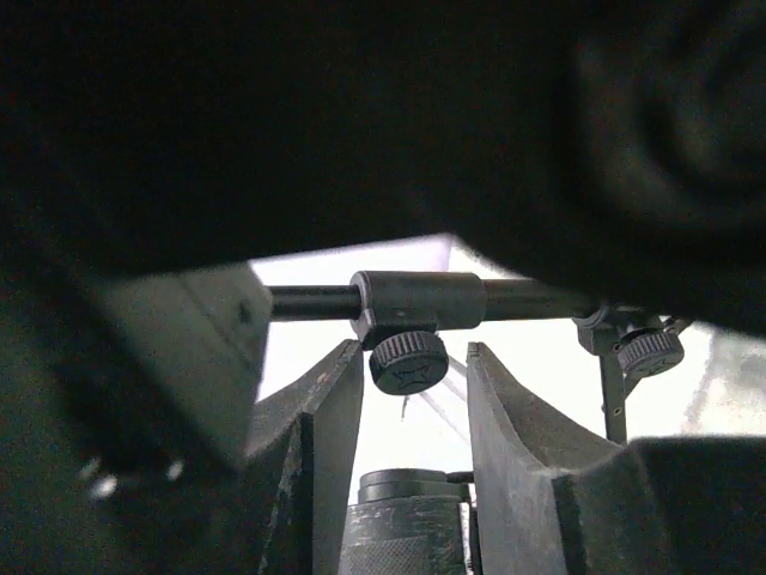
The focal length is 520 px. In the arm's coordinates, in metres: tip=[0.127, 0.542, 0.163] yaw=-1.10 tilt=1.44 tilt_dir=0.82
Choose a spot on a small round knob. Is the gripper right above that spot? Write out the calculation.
Small round knob: at (408, 363)
Spot straight below the gripper: (639, 366)
Offset right in the image ≈ 0.012 m (as if seen from straight overhead; perspective puts the point's pixel left of the landing spot)
Offset up in the image ≈ -0.006 m
Image right, in the arm's axes = (cos(yaw), sin(yaw)) = (cos(-1.10), sin(-1.10)) = (0.454, -0.891)
Image up, in the arm's axes = (-sin(yaw), cos(yaw)) = (0.891, 0.454)
Move = offset right · image right + offset up · image up = 0.012 · (0.454, -0.891) + (-0.006) · (0.891, 0.454) = (0.000, -0.013) m
Target = tip + move = (0.127, 0.542) + (0.000, -0.013) = (0.127, 0.529) m
Length of the move = √(0.000² + (-0.013)²) = 0.013 m
Lined up (within 0.02 m)? 0.013 < 0.02, so yes
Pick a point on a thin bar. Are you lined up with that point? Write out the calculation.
Thin bar: at (302, 301)
Spot straight below the gripper: (639, 366)
Offset right in the image ≈ 0.010 m (as if seen from straight overhead; perspective puts the point's pixel left of the landing spot)
Offset up in the image ≈ 0.008 m
Image right, in the arm's axes = (cos(yaw), sin(yaw)) = (cos(-1.10), sin(-1.10)) = (0.454, -0.891)
Image up, in the arm's axes = (-sin(yaw), cos(yaw)) = (0.891, 0.454)
Move = offset right · image right + offset up · image up = 0.010 · (0.454, -0.891) + 0.008 · (0.891, 0.454) = (0.012, -0.005) m
Target = tip + move = (0.127, 0.542) + (0.012, -0.005) = (0.139, 0.537) m
Length of the move = √(0.012² + (-0.005)²) = 0.013 m
Lined up (within 0.02 m)? 0.013 < 0.02, so yes
